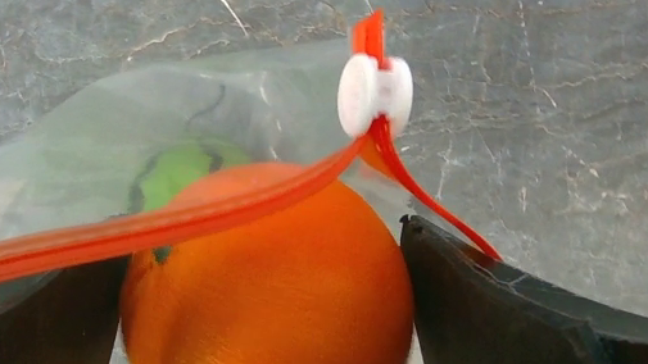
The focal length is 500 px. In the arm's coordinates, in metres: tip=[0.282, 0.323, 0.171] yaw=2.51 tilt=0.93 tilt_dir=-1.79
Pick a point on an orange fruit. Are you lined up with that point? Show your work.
Orange fruit: pixel (268, 327)
Where the gripper would land if lowered straight down: (264, 222)
Error right in the picture ≈ 0.022 m
Error up in the picture ≈ -0.015 m
Picture right, in the arm's axes = (cos(yaw), sin(yaw)) = (cos(2.51), sin(2.51)) = (-0.807, 0.590)
Picture up, in the arm's axes = (-sin(yaw), cos(yaw)) = (-0.590, -0.807)
Move = error right × picture right + error up × picture up = 0.022 × (-0.807, 0.590) + (-0.015) × (-0.590, -0.807) = (-0.009, 0.025) m
Target = tip + move = (0.282, 0.323) + (-0.009, 0.025) = (0.273, 0.348) m
Length of the move = √((-0.009)² + 0.025²) = 0.027 m
Lined up (within 0.02 m)? 0.027 ≥ 0.02, so no
